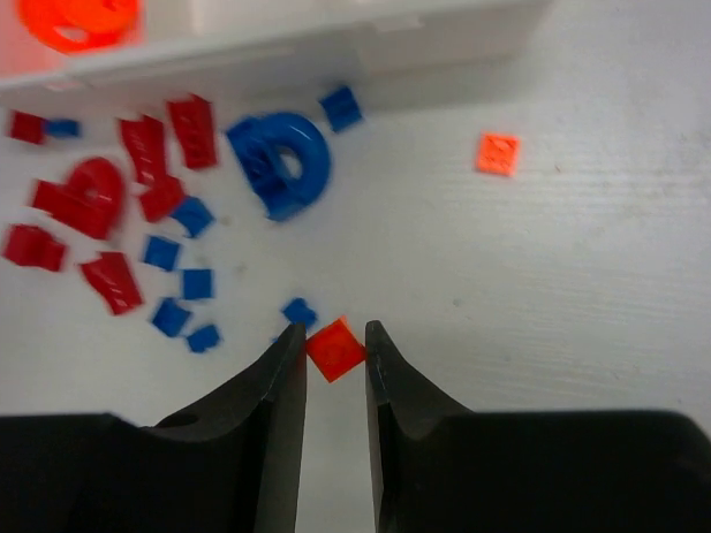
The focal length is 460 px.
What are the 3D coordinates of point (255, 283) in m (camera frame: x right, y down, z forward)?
(-0.051, 0.009, 0.234)

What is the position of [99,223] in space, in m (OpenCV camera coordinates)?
(-0.132, -0.022, 0.234)

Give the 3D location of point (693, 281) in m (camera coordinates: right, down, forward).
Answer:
(0.141, 0.006, 0.189)

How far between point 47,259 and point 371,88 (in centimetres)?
20.4

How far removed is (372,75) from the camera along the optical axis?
0.709ft

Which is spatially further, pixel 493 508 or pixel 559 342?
pixel 559 342

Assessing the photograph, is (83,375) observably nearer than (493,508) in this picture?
No

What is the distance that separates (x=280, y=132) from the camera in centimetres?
21.3

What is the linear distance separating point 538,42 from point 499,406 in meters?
0.165

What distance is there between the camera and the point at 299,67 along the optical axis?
0.651 feet

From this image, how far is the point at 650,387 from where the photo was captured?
19.2 centimetres

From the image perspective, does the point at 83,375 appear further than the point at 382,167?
Yes

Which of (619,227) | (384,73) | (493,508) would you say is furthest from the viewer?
(384,73)

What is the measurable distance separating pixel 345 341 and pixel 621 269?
5.07 inches

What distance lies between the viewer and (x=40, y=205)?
0.798ft

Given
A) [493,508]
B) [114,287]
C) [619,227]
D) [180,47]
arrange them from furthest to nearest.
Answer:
1. [114,287]
2. [619,227]
3. [180,47]
4. [493,508]

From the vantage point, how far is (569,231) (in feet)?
0.654

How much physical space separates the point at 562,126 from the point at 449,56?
0.058m

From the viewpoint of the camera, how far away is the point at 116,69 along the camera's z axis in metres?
0.184

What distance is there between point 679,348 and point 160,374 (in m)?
0.251

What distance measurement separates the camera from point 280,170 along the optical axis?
0.694 ft

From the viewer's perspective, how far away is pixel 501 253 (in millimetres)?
206

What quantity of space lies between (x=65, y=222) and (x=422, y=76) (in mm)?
197
